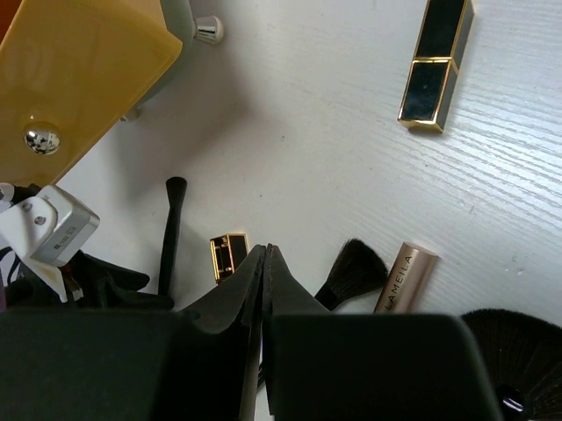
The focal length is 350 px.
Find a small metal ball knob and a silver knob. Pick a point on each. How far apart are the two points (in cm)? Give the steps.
Small metal ball knob: at (41, 139), depth ≈ 23.2 cm
Silver knob: at (209, 30), depth ≈ 31.8 cm
Gap in the image plane ≈ 15.5 cm
Depth gap = 31.8 − 23.2 = 8.6 cm
Distance = √(gap in the image plane² + depth gap²) = √(15.5² + 8.6²) = 17.7 cm
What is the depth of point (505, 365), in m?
0.183
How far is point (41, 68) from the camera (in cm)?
19.6
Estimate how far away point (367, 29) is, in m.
0.245
